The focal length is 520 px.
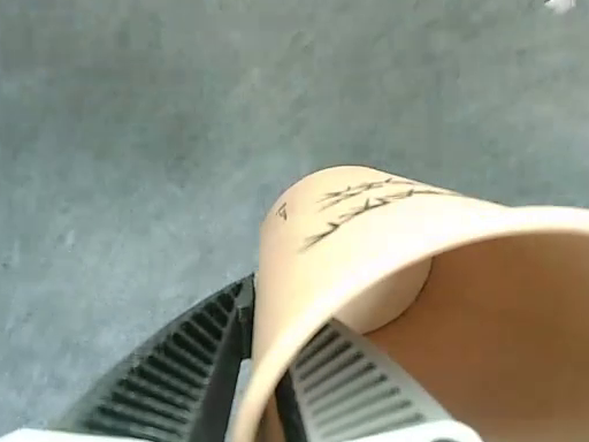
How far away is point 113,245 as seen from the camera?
29.6 cm

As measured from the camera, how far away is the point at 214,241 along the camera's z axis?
29.6 centimetres

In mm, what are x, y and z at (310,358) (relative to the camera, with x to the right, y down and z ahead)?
(3, 26, 100)

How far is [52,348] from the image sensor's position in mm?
284

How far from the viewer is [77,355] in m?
0.283

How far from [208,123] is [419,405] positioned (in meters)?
0.250

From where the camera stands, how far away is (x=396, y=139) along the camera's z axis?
30.5cm

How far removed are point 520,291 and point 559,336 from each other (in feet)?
0.052

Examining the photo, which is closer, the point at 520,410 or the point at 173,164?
the point at 520,410

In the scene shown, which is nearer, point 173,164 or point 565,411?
point 565,411

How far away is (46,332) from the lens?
0.286m

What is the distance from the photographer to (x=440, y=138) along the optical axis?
30.6 centimetres

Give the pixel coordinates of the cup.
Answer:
(450,330)

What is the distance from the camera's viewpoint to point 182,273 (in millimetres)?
292

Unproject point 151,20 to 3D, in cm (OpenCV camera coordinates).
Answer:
(-9.0, -12.7, 32.4)

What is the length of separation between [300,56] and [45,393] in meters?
0.241

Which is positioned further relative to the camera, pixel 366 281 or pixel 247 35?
pixel 247 35

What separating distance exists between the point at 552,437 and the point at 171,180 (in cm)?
23.3
